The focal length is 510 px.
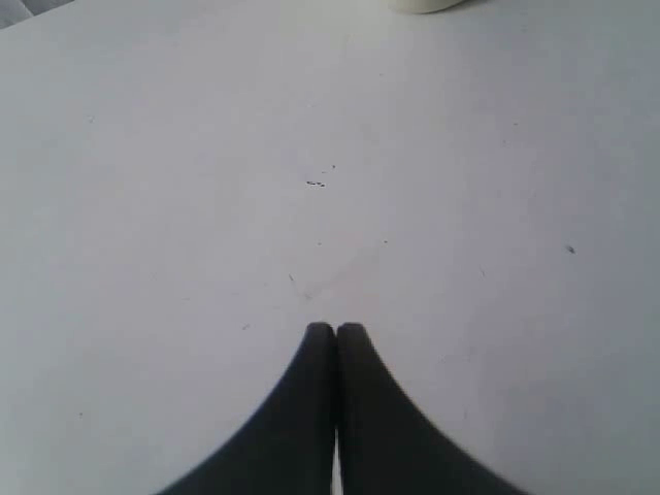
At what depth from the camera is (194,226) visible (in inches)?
12.47

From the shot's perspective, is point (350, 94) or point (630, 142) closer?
point (630, 142)

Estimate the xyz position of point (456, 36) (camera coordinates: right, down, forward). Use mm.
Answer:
(93, -136, 369)

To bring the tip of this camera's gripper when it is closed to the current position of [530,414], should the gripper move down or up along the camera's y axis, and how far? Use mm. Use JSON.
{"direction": "down", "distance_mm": 39}

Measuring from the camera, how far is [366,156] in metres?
0.315

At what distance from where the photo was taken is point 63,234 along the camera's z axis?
0.347m

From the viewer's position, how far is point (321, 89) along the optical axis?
375 millimetres

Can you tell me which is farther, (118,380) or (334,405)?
(118,380)

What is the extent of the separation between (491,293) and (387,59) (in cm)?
21.4

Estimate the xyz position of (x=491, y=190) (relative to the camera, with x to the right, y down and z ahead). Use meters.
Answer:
(0.086, -0.018, 0.269)

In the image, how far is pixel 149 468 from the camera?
221 millimetres

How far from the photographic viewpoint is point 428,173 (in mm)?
290

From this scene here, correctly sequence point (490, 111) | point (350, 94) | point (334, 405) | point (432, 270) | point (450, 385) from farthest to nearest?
point (350, 94) → point (490, 111) → point (432, 270) → point (450, 385) → point (334, 405)

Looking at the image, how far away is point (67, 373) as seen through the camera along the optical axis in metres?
0.269

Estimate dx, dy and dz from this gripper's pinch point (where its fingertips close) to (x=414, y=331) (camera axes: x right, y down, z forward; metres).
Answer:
(0.037, 0.016, 0.108)

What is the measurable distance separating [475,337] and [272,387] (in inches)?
3.64

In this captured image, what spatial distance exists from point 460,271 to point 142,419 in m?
0.164

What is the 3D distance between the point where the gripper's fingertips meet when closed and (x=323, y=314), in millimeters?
129

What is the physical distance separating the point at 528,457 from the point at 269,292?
0.140m

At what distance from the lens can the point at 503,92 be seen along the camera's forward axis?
0.317 metres

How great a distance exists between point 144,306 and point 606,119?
0.899ft

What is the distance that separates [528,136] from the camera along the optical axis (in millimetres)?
286

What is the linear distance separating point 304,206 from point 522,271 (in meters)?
0.128

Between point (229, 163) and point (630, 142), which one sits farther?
point (229, 163)

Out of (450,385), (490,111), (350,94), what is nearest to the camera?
(450,385)

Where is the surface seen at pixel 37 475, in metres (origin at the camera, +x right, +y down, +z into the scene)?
(-0.134, 0.116, 0.235)

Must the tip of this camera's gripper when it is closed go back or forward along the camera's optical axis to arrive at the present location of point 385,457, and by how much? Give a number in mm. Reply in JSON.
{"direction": "back", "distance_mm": 53}
